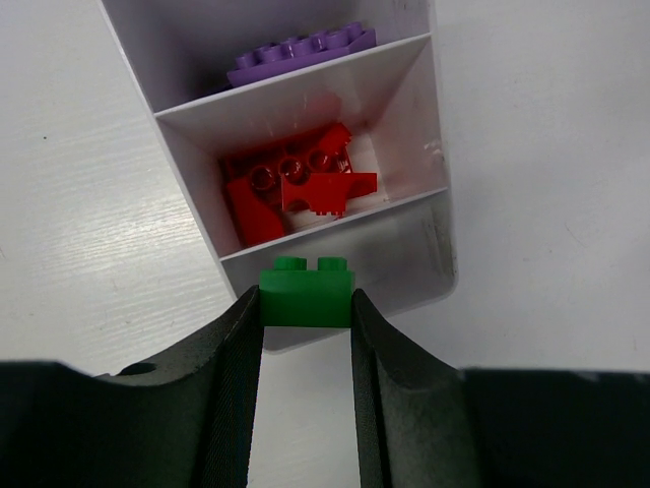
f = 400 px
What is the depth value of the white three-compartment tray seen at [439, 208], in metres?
0.164
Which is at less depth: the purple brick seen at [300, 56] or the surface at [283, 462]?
purple brick seen at [300, 56]
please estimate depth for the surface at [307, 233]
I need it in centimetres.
15.1
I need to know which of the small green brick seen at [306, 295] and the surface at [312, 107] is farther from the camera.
surface at [312, 107]
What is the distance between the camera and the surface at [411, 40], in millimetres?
127
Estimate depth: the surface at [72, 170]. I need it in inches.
9.0
